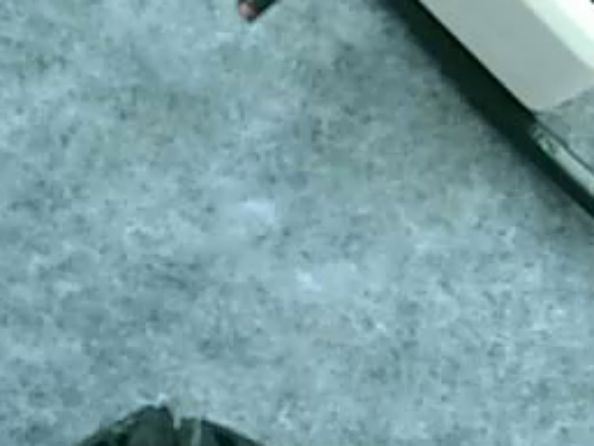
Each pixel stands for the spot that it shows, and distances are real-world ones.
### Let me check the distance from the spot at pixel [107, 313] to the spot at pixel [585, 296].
Approximately 6.9 cm

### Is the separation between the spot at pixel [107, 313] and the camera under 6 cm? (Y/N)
N

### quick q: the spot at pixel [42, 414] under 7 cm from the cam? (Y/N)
N

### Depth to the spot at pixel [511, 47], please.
Approximately 14.7 cm

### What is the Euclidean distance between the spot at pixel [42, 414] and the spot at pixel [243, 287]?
Approximately 3.2 cm

